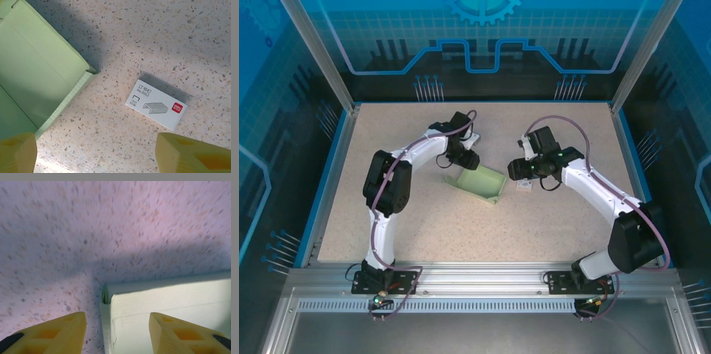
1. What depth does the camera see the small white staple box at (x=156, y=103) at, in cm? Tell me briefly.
Close to 20.1 centimeters.
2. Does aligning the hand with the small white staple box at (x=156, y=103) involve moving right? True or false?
True.
